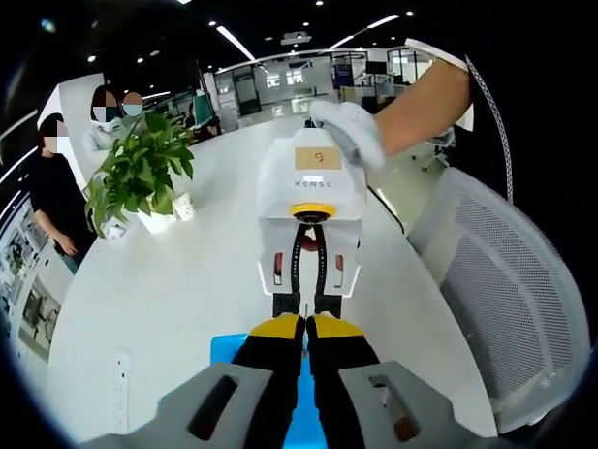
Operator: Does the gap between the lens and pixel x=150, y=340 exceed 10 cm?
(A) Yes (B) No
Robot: A
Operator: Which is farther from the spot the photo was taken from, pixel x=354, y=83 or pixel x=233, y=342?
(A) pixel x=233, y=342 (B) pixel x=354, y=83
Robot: B
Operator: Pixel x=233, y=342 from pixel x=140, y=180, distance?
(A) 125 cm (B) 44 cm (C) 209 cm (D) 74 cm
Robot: B
